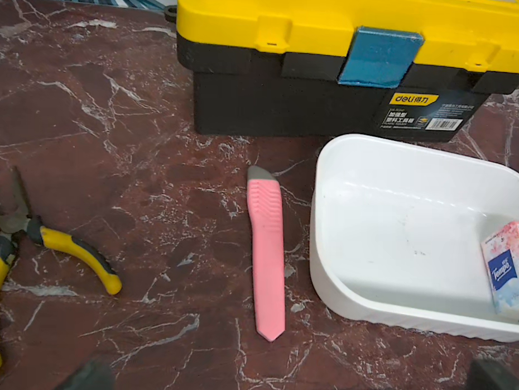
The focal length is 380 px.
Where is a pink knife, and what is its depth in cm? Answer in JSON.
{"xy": [267, 253], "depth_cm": 34.3}
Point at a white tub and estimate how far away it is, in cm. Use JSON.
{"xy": [391, 236], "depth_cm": 39.2}
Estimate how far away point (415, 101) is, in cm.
41.5
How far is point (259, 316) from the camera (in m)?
0.314
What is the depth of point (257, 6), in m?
0.298
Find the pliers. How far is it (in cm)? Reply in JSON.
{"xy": [14, 236], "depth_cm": 30.6}
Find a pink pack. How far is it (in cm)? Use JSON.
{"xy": [518, 271], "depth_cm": 35.0}
